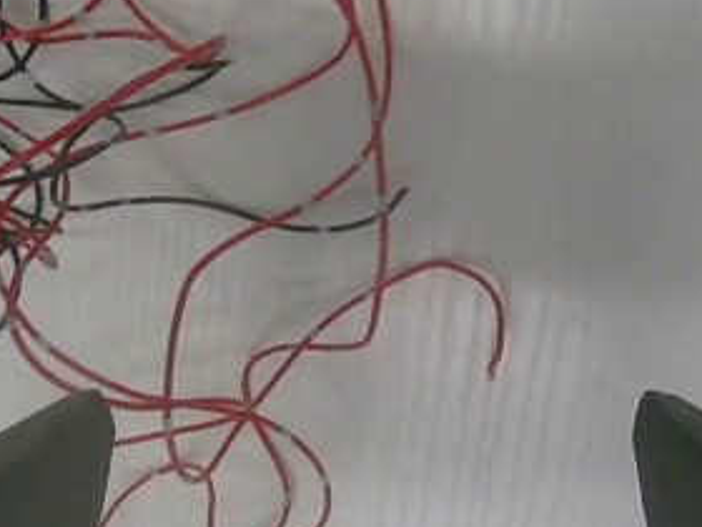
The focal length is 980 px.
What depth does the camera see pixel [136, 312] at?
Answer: 22.7 cm.
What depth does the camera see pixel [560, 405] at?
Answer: 20.7 cm.
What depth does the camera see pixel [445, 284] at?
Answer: 20.6 cm.
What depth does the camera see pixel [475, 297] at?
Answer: 20.5 cm.
